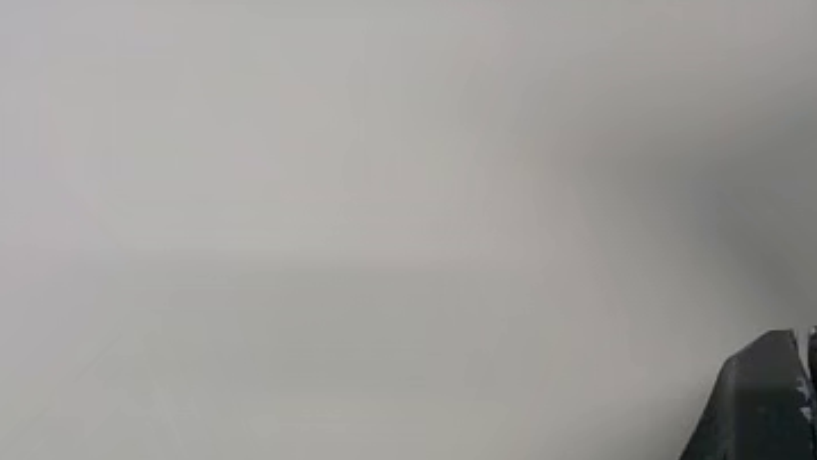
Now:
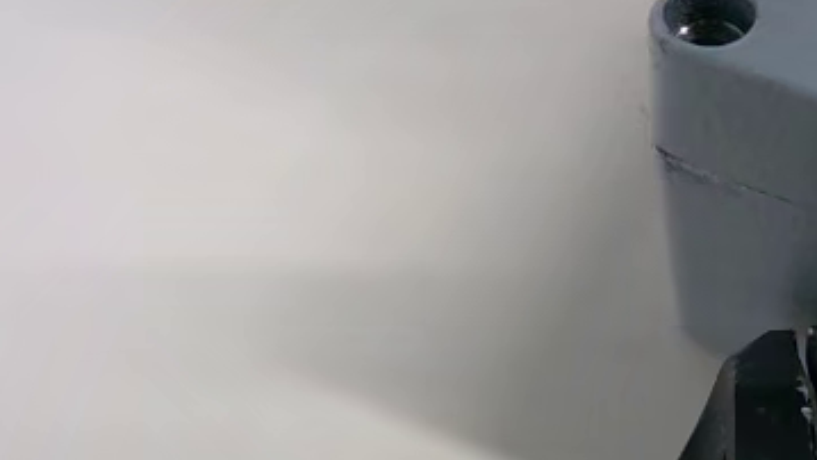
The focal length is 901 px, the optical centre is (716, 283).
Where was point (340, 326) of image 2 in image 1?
[511, 160]
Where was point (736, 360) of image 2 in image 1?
on the gripper
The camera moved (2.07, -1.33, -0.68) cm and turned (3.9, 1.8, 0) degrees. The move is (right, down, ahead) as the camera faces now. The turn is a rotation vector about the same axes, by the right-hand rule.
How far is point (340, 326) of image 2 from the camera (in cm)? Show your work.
Same point in image 1: (511, 160)
Lens distortion: small
Without the rotation = (511, 160) rotated by (-3.9, -1.8, 0) degrees = (483, 221)
Disparity in x = 483 − 340 = 143 px
Pixels from centre = 483 − 716 = -233 px
Depth = (focal length × move right − pixels from centre × move ahead) / disparity = (901 × 2.07 − (-233) × (-0.68)) / 143 = (1865.07 − 158.44) / 143 = 1706.63 / 143 = 11.9 cm
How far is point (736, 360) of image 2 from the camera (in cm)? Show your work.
Same point in image 1: it moves with the camera, so can't triangulate
Estimated depth ≈ 8.5 cm
